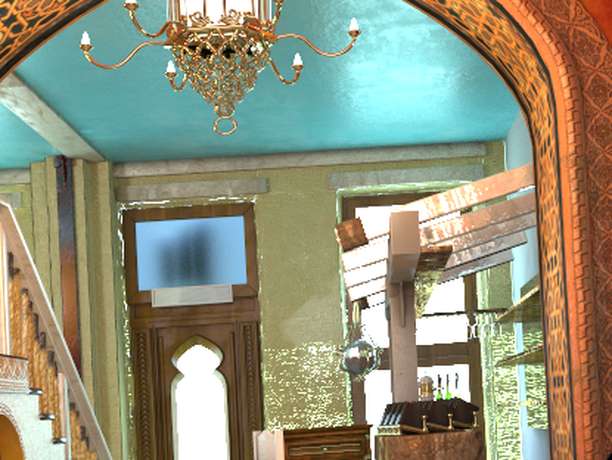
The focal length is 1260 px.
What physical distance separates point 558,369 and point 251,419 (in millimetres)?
7774

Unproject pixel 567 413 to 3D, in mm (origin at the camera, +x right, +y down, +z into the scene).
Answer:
(1466, 1018, 6830)

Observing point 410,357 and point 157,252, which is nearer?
point 410,357

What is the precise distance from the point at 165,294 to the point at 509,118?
4.36 meters

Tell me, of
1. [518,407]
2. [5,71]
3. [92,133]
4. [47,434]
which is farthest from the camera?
[518,407]

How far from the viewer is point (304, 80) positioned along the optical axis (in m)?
11.6

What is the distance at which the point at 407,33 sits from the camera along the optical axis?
10.4 metres

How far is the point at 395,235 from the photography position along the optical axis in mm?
7563

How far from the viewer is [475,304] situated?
571 inches

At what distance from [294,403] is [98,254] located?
9.04ft

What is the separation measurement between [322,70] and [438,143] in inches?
140

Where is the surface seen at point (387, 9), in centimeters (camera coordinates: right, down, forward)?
(60, -165, 976)

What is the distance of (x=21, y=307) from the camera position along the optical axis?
9709 millimetres

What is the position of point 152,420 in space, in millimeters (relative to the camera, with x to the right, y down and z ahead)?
(-1709, 2197, 14508)

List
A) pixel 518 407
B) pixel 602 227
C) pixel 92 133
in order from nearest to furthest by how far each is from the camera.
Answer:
pixel 602 227
pixel 92 133
pixel 518 407

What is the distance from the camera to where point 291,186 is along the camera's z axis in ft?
48.2

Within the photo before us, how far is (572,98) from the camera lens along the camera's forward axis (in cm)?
667

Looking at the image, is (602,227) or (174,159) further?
(174,159)

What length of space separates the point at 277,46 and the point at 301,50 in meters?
0.25

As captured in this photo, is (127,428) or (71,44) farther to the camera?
(127,428)

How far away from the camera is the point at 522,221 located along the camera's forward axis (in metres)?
10.3

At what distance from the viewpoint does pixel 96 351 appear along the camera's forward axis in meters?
14.2

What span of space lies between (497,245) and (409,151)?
340cm
